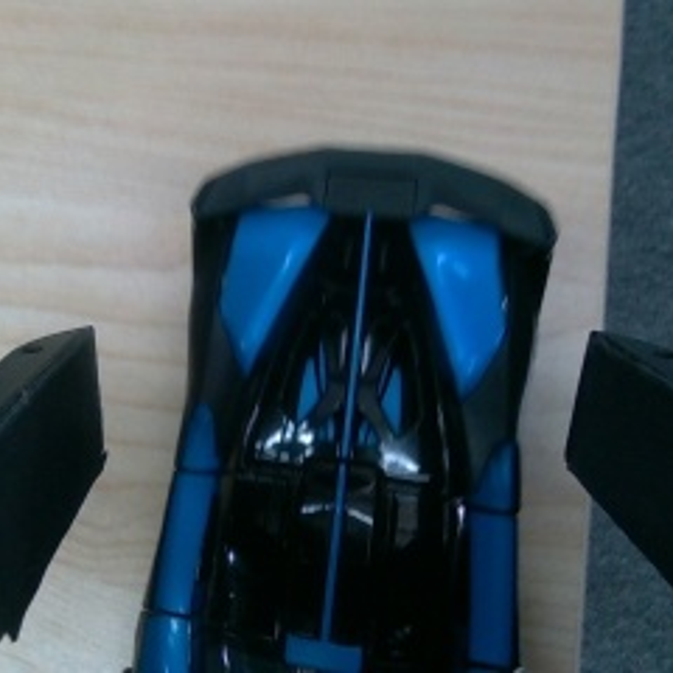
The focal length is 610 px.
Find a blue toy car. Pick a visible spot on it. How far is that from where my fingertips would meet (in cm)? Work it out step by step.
Where the fingertips would meet: at (322, 371), depth ≈ 11.2 cm
Blue toy car: at (337, 553), depth ≈ 10.0 cm
Forward = object depth − fingertip depth = 10.0 − 11.2 = -1.2 cm
Right of the fingertips ≈ 0.2 cm
Down from the fingertips ≈ 2.9 cm
Straight-line distance = √(forward² + right² + down²) = √((-1.2)² + 0.2² + 2.9²) = 3.1 cm
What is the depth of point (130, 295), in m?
0.151
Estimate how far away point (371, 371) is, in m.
0.112
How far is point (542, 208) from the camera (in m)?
0.113
